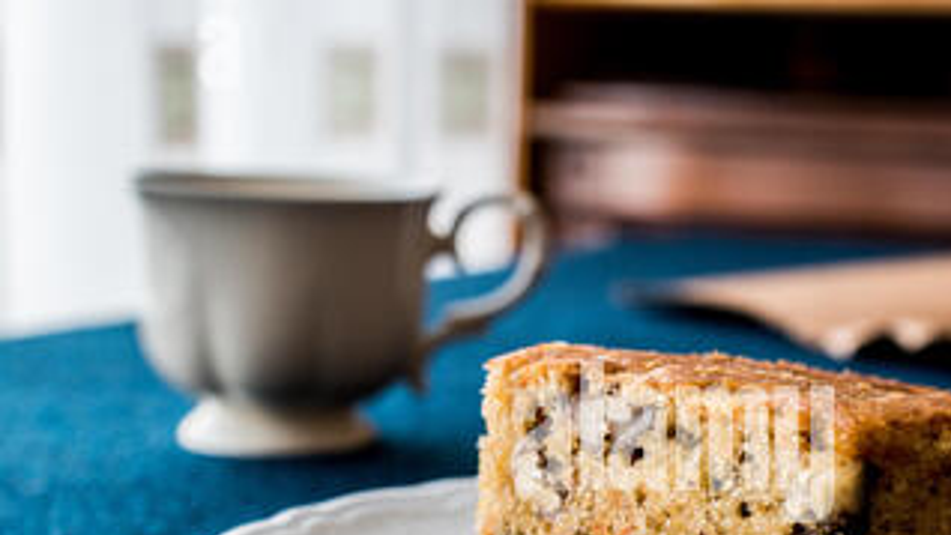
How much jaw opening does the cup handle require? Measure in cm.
2.8 centimetres

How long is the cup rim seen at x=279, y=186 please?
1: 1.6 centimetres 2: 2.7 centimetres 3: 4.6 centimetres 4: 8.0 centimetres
4: 8.0 centimetres

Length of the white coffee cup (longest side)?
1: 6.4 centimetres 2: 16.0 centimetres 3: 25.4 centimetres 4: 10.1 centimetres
4: 10.1 centimetres

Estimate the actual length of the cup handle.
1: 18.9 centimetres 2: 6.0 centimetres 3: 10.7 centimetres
2: 6.0 centimetres

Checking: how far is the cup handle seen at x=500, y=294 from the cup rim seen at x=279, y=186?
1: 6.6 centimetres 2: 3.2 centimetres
1: 6.6 centimetres

